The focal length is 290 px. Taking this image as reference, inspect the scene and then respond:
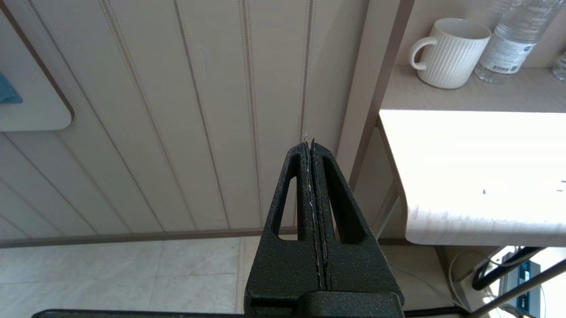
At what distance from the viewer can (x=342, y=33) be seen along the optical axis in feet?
1.80

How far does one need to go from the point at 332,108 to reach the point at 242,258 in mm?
722

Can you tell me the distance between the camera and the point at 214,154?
0.81 metres

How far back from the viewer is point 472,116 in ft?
1.61

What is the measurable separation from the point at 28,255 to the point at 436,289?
167.8 cm

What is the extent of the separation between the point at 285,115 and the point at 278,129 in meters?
0.05

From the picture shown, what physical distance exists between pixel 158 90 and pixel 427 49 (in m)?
0.55

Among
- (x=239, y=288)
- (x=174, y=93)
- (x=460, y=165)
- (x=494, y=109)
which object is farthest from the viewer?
(x=239, y=288)

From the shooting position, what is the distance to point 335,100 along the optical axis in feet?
2.20

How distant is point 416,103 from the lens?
0.53 metres

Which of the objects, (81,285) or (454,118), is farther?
(81,285)

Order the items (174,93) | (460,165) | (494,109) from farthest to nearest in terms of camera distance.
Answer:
(174,93) > (494,109) > (460,165)

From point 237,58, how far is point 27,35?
15.37 inches

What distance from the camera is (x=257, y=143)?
30.56 inches

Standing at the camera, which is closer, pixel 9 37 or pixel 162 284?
pixel 9 37

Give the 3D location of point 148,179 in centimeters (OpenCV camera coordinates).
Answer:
(-42.3, 5.8, 88.6)

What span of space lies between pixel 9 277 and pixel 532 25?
1778mm

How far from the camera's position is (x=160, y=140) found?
2.484 feet

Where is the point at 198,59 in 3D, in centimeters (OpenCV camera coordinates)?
(-17.8, -20.8, 58.8)

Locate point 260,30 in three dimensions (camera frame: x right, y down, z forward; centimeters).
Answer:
(-4.9, -25.0, 55.1)

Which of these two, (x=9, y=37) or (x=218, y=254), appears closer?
(x=9, y=37)

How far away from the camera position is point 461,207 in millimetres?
360

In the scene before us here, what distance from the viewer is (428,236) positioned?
371 millimetres
